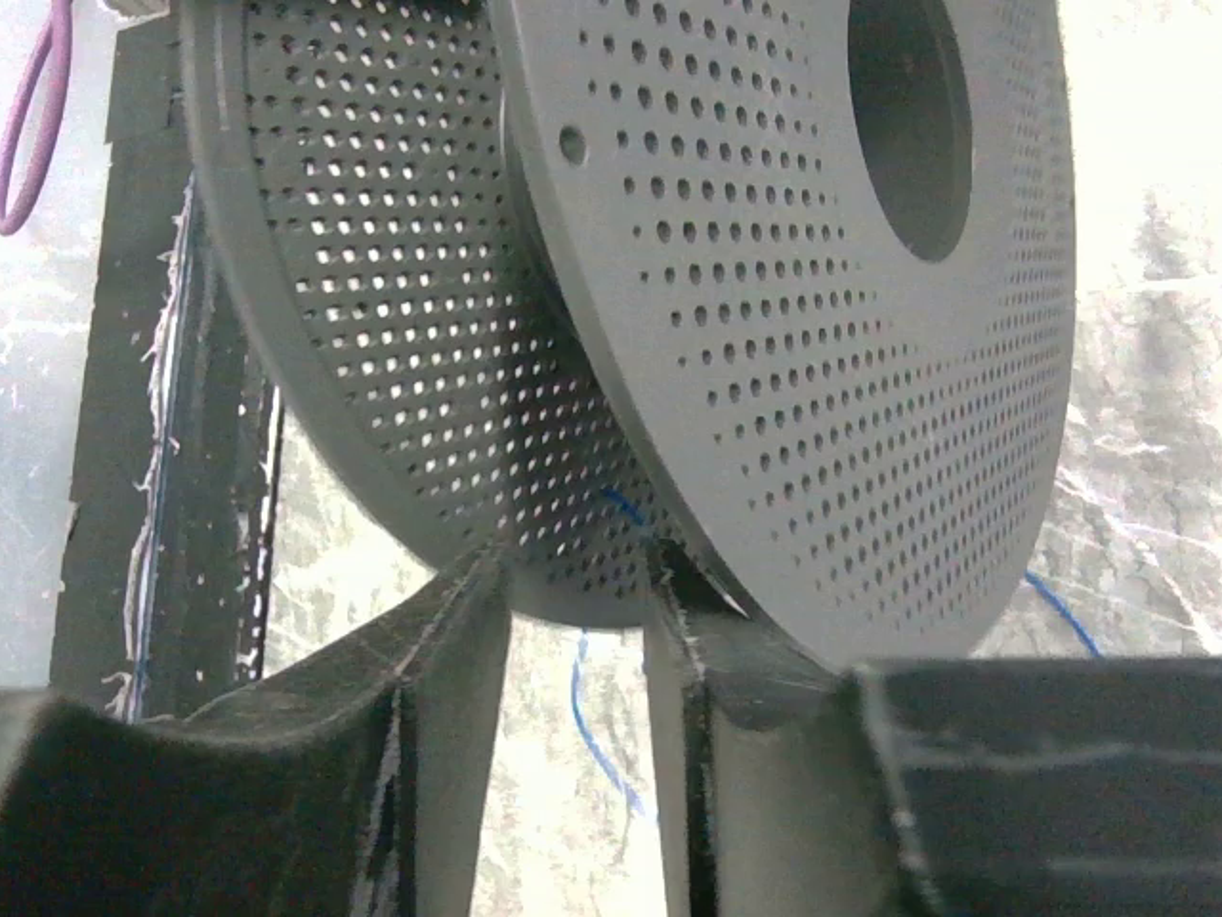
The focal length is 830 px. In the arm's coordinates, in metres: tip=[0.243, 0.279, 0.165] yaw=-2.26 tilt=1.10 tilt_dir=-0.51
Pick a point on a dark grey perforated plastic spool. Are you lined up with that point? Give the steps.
Dark grey perforated plastic spool: at (837, 371)
Going straight down, the gripper lands at: (596, 562)
Error right in the picture ≈ 0.047 m
Error up in the picture ≈ 0.031 m
Picture right, in the arm's axes = (cos(yaw), sin(yaw)) = (cos(-2.26), sin(-2.26)) = (-0.636, -0.772)
Picture up, in the arm's axes = (-sin(yaw), cos(yaw)) = (0.772, -0.636)
Move = error right × picture right + error up × picture up = 0.047 × (-0.636, -0.772) + 0.031 × (0.772, -0.636) = (-0.006, -0.056) m
New position = tip + move = (0.243, 0.279) + (-0.006, -0.056) = (0.237, 0.223) m
Distance to move = √((-0.006)² + (-0.056)²) = 0.056 m
Lined up (within 0.02 m)? 0.056 ≥ 0.02, so no
